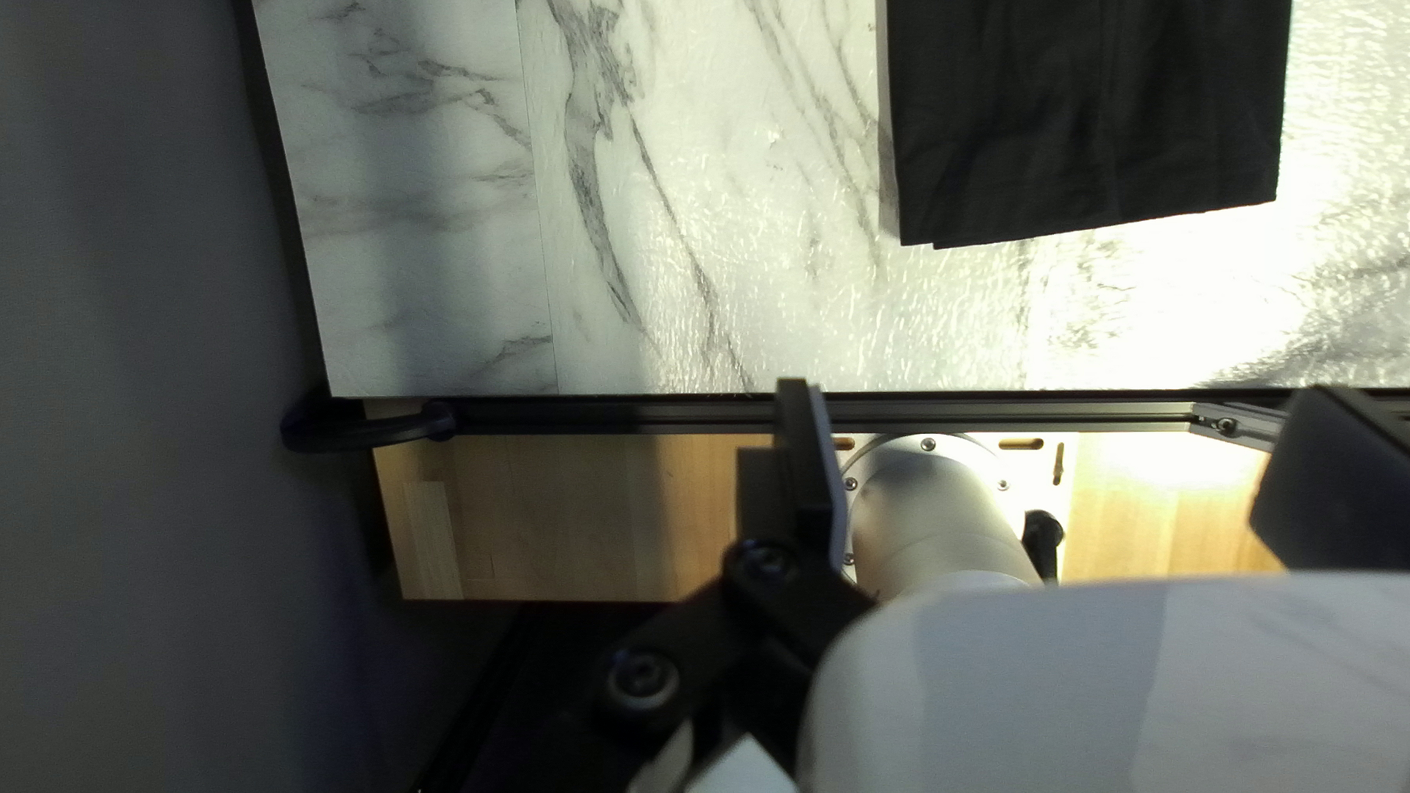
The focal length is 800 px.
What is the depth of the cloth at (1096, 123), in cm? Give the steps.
Physical size ~ 20.2 cm
Edges: (892, 123), (1281, 123)
Size in pixels = 1281 - 892 = 389 px
Distance = focal length * physical size / size in pixels = 800 * 20.2 / 389 = 41.5 cm
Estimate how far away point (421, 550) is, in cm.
58.6
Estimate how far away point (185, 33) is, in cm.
43.3
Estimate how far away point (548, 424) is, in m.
0.519
